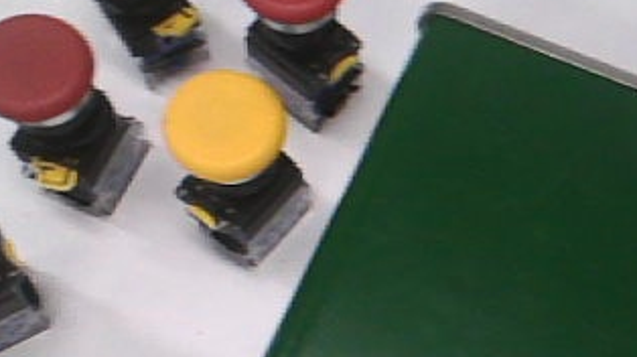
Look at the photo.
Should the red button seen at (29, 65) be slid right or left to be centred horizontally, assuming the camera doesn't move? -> Right.
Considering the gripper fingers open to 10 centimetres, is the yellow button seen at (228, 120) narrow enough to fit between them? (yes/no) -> Yes.
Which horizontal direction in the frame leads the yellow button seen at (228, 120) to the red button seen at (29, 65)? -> Left.
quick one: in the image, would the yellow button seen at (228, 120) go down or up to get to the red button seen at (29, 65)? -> Up.
